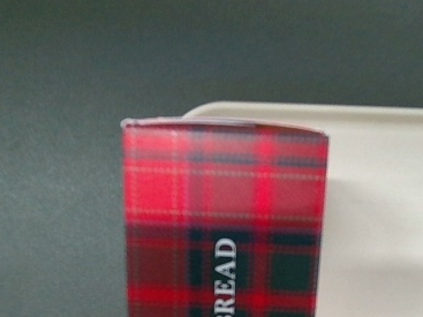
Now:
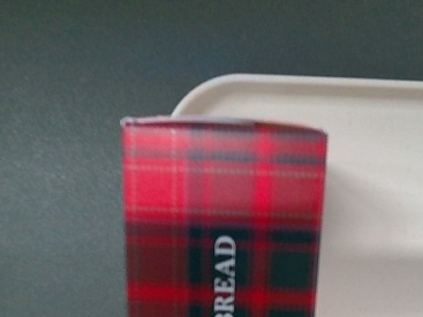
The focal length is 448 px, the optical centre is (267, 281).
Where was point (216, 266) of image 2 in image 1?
moved
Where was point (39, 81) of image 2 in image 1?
[52, 107]
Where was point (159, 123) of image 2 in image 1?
on the gripper
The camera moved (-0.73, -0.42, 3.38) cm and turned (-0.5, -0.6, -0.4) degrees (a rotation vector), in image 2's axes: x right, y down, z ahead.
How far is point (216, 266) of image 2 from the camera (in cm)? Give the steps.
In image 1: it moved, so can't triangulate
Estimated depth ~ 8.2 cm
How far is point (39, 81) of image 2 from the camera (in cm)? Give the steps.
In image 1: (52, 107)
Lens distortion: small
Corrected for the turn = (52, 107) rotated by (0.5, 0.6, 0.4) degrees = (58, 102)
Disparity in y = 102 - 81 = 21 px
Pixels from centre = 102 - 281 = -179 px
Depth = (focal length * move down - pixels from centre * move ahead) / disparity = (448 * (-0.42) - (-179) * 3.38) / 21 = (-188.16 - (-605.02)) / 21 = 416.86 / 21 = 19.9 cm
